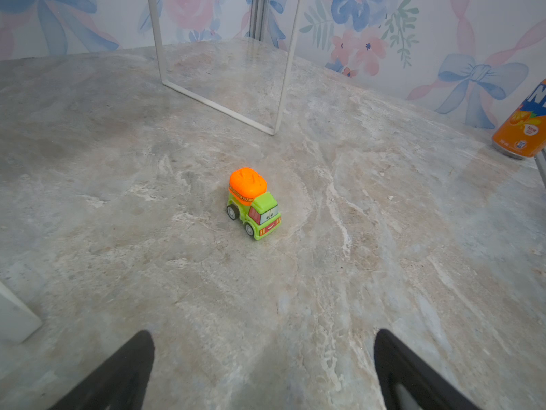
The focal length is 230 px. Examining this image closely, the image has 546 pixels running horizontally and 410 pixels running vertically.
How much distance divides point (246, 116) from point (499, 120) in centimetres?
56.1

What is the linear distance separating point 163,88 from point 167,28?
0.879 ft

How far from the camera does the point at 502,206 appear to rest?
30.8 centimetres

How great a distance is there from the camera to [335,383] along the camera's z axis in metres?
0.134

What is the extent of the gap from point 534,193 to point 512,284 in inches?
8.64

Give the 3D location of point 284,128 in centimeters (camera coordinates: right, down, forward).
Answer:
(1.5, -10.2, 33.5)

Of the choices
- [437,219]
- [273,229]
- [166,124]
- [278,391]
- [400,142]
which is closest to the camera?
[278,391]

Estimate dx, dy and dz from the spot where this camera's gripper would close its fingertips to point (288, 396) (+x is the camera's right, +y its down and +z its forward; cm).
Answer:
(1.3, 4.6, 3.2)

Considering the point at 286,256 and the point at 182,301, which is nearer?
the point at 182,301

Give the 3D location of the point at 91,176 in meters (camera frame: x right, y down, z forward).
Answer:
(-0.166, -0.024, 0.203)

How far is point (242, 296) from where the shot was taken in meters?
0.158

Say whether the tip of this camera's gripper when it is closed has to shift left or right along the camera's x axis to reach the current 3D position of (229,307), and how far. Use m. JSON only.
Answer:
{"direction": "left", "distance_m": 0.025}

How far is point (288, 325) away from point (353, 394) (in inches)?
1.93

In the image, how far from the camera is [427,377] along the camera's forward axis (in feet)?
0.225

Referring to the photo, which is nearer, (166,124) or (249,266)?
(249,266)

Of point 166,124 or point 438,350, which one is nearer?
point 438,350

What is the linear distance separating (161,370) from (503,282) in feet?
0.952

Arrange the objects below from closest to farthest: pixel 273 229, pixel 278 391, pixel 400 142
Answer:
pixel 278 391, pixel 273 229, pixel 400 142

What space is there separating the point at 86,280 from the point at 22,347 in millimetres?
40

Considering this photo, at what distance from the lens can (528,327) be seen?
0.626 feet

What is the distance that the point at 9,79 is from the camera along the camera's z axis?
0.930 feet

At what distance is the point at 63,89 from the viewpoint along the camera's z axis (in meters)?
0.292

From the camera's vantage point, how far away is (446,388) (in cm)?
6.5

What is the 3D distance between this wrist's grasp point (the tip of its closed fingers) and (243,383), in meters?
0.052

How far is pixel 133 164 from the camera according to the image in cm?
22.4

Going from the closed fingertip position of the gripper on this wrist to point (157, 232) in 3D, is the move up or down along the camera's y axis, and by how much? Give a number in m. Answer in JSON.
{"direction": "up", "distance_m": 0.032}

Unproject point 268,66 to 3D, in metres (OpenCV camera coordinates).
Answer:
(-0.012, -0.290, 0.520)
